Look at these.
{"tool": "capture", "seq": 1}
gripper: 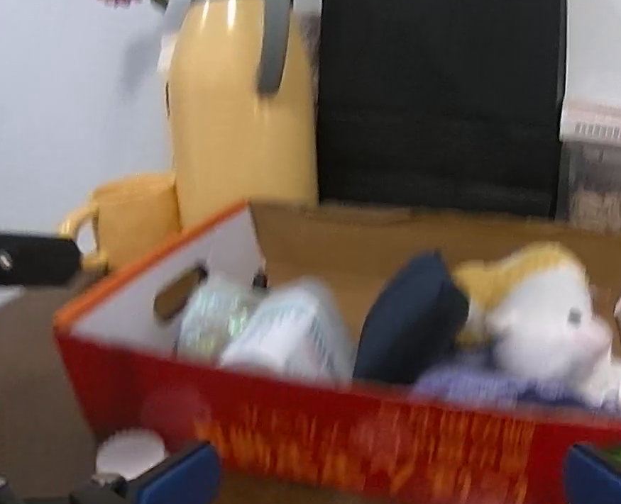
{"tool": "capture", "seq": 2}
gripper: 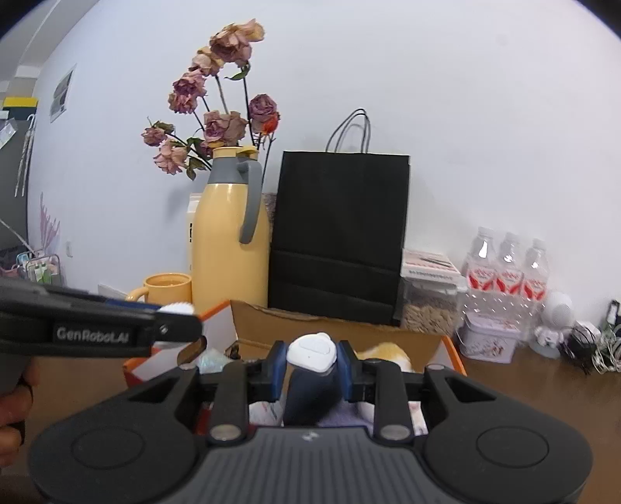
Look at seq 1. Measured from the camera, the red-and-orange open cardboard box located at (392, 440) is eight inches away.
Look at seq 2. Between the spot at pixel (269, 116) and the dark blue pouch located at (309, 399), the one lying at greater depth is the spot at pixel (269, 116).
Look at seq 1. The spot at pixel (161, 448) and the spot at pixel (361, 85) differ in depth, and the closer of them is the spot at pixel (161, 448).
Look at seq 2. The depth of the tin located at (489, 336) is seventeen inches.
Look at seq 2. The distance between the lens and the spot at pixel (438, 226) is twenty-two inches.
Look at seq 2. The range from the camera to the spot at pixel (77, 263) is forty-five inches.
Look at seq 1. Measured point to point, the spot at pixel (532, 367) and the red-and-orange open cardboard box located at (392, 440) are three inches apart.
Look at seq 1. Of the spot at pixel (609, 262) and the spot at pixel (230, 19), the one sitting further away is the spot at pixel (230, 19).
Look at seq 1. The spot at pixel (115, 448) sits ten inches from the camera.
